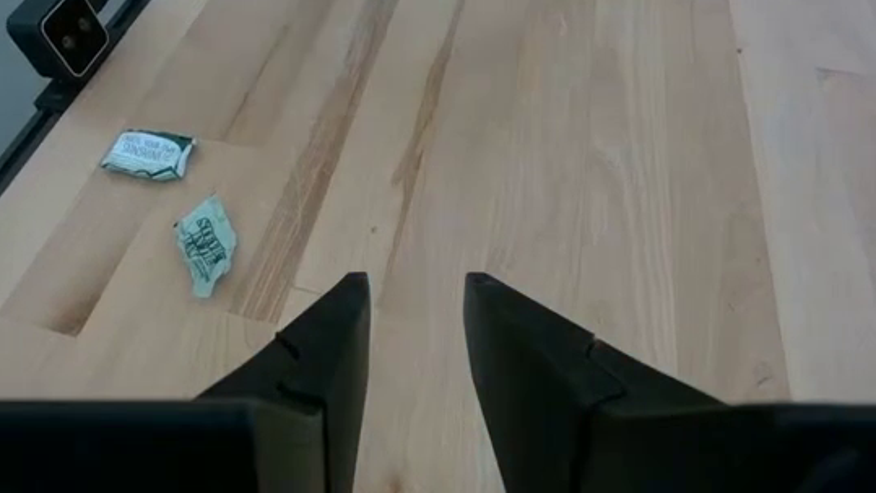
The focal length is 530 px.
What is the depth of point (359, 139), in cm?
31.9
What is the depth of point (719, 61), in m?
0.35
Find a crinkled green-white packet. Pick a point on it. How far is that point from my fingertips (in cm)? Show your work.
Where the fingertips would meet: at (414, 293), depth ~ 10.9 cm
Crinkled green-white packet: at (207, 239), depth ~ 27.7 cm
Ahead = object depth - fingertip depth = 27.7 - 10.9 = 16.8 cm
Right of the fingertips ~ -9.2 cm
Down from the fingertips ~ 0.1 cm
Distance = sqrt(ahead**2 + right**2 + down**2) = sqrt(16.8**2 + (-9.2)**2 + 0.1**2) = 19.2 cm
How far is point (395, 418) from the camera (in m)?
0.23
